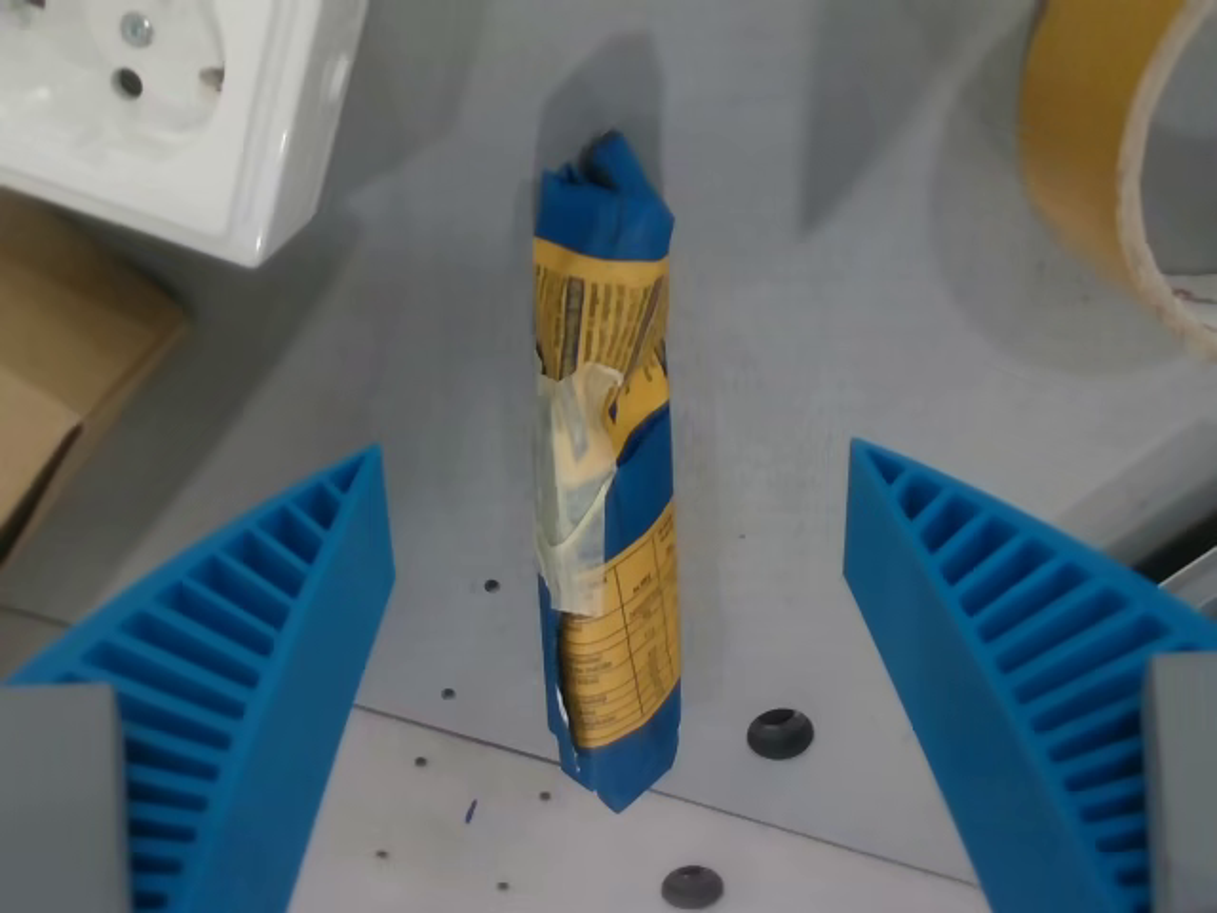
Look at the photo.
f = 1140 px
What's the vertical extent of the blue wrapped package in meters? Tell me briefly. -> It stands 0.038 m high.
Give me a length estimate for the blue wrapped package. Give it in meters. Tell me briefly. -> around 0.153 m
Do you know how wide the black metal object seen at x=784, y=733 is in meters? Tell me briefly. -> My estimate is 0.017 m.
